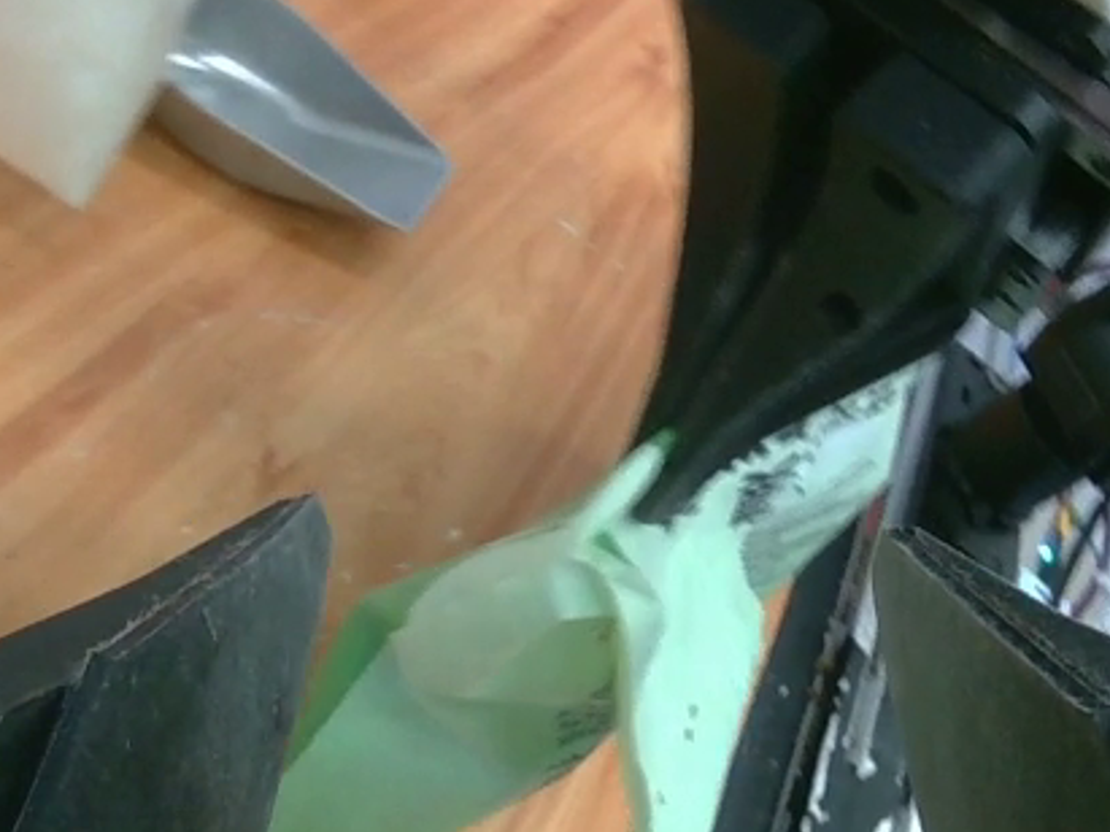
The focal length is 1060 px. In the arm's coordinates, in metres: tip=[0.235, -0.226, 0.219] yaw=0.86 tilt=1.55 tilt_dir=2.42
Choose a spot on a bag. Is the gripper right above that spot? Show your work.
Bag: pixel (533, 692)
Spot straight below the gripper: (426, 696)
Error right in the picture ≈ 0.016 m
Error up in the picture ≈ 0.001 m
Picture right, in the arm's axes = (cos(yaw), sin(yaw)) = (cos(0.86), sin(0.86)) = (0.652, 0.758)
Picture up, in the arm's axes = (-sin(yaw), cos(yaw)) = (-0.758, 0.652)
Move = error right × picture right + error up × picture up = 0.016 × (0.652, 0.758) + 0.001 × (-0.758, 0.652) = (0.010, 0.013) m
Target = tip + move = (0.235, -0.226) + (0.010, 0.013) = (0.245, -0.213) m
Distance to move = √(0.010² + 0.013²) = 0.016 m
Lined up (within 0.02 m)? 0.016 < 0.02, so yes
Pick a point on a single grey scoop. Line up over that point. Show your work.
Single grey scoop: pixel (303, 125)
Spot straight below the gripper: (426, 696)
Error right in the picture ≈ -0.045 m
Error up in the picture ≈ 0.293 m
Picture right, in the arm's axes = (cos(yaw), sin(yaw)) = (cos(0.86), sin(0.86)) = (0.652, 0.758)
Picture up, in the arm's axes = (-sin(yaw), cos(yaw)) = (-0.758, 0.652)
Move = error right × picture right + error up × picture up = -0.045 × (0.652, 0.758) + 0.293 × (-0.758, 0.652) = (-0.251, 0.157) m
Target = tip + move = (0.235, -0.226) + (-0.251, 0.157) = (-0.016, -0.069) m
Distance to move = √((-0.251)² + 0.157²) = 0.296 m
Already lined up (within 0.02 m)? 0.296 ≥ 0.02, so no
